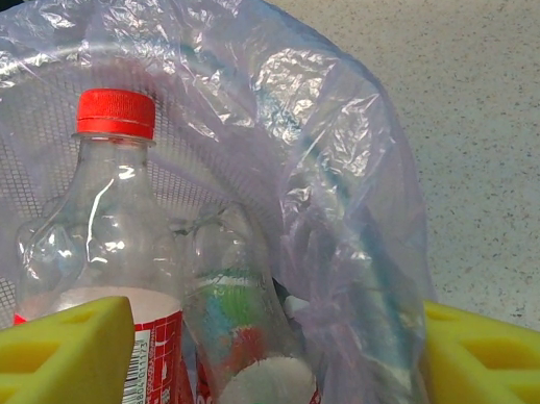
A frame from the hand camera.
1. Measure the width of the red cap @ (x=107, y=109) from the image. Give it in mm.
16 millimetres
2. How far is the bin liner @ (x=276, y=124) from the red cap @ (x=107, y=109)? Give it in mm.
87 millimetres
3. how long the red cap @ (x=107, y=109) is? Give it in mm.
29 millimetres
